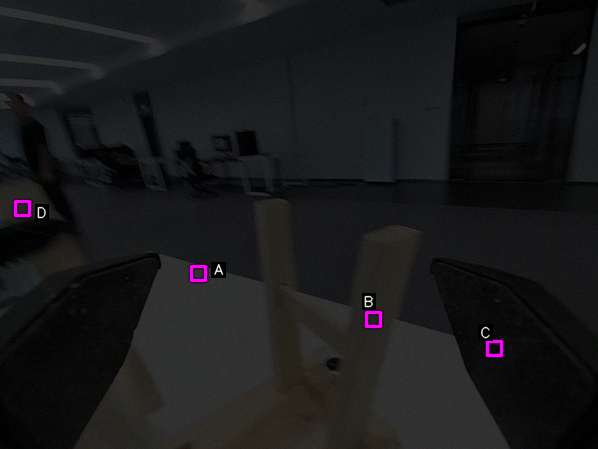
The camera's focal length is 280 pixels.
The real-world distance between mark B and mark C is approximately 12.0 cm.
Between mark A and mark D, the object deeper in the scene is mark A.
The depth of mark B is 18.7 cm.
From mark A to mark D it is 46.3 cm.
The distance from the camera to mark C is 6.9 cm.
